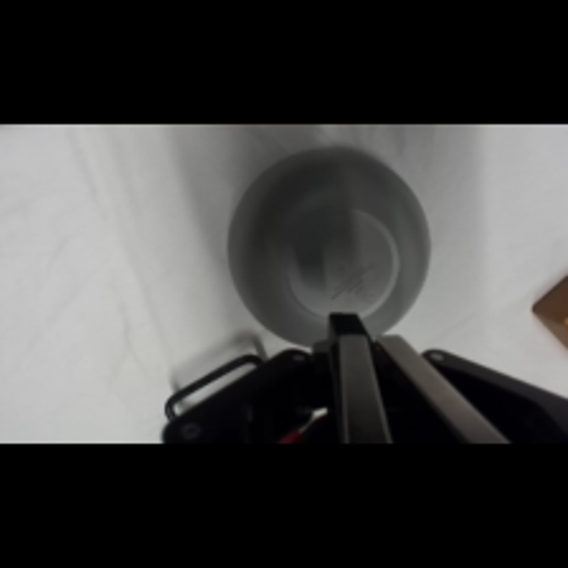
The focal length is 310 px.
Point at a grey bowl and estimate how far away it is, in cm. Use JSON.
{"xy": [323, 234], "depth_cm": 21.1}
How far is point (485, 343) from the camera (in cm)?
30.8
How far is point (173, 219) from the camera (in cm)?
26.4
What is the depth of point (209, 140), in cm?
24.9
